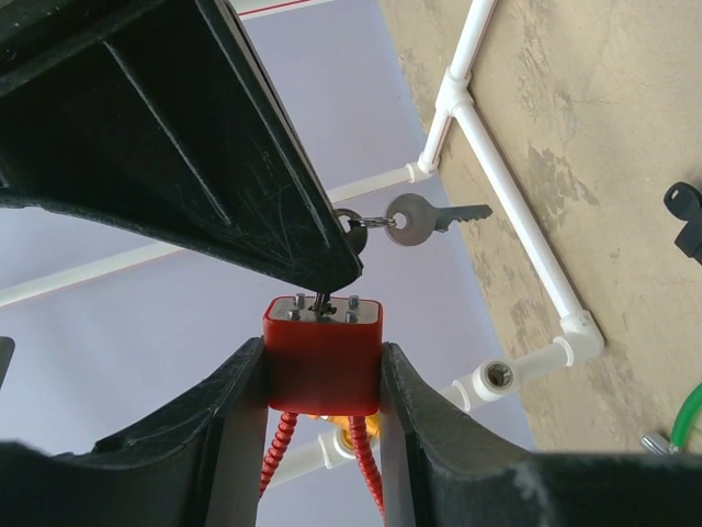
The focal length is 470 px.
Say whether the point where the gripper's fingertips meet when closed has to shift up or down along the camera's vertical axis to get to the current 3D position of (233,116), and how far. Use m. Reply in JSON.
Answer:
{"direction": "up", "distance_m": 0.060}

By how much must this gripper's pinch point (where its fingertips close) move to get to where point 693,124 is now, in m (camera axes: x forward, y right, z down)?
(0.196, 0.260, -0.128)

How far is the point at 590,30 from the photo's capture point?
40.8 cm

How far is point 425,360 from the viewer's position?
795 mm

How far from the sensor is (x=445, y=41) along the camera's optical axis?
654 millimetres

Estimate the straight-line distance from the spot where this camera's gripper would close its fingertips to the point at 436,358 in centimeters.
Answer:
68.1

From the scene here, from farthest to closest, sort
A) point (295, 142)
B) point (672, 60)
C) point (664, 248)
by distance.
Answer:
point (664, 248) > point (672, 60) > point (295, 142)

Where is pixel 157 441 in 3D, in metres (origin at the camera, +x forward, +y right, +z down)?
(0.068, -0.028, 0.026)

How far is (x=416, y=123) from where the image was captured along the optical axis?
858mm

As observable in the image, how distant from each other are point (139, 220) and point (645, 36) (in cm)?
40.6

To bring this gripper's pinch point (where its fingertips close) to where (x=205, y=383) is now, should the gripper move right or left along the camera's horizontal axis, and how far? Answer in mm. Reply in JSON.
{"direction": "left", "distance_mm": 23}

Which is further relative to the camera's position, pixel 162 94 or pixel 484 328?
pixel 484 328

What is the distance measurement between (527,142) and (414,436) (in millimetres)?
536

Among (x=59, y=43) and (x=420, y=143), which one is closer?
(x=59, y=43)

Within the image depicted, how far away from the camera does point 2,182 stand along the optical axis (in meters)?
0.11

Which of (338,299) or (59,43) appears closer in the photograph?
(59,43)

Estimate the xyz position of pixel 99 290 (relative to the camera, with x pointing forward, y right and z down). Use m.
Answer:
(0.718, -0.386, 0.041)

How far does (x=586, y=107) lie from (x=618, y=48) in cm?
6.1

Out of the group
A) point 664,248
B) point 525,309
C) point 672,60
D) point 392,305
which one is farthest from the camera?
point 392,305

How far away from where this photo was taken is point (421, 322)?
31.67 inches

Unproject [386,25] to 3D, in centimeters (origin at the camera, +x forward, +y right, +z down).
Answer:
(84.2, 6.4, -42.4)

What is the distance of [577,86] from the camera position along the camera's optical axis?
0.44 m

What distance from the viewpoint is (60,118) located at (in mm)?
108

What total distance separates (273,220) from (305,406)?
5.2cm

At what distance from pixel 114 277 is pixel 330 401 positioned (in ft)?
2.28

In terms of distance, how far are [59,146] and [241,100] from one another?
0.04m

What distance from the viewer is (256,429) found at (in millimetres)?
110
